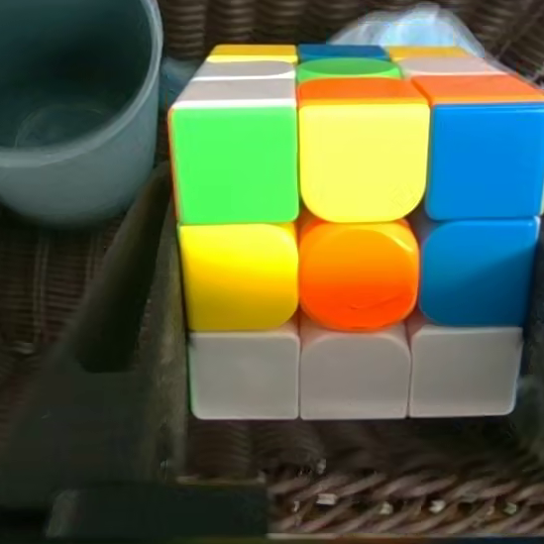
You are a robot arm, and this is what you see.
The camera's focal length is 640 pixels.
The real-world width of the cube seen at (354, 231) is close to 18mm.
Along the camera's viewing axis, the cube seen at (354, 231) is 93mm out.
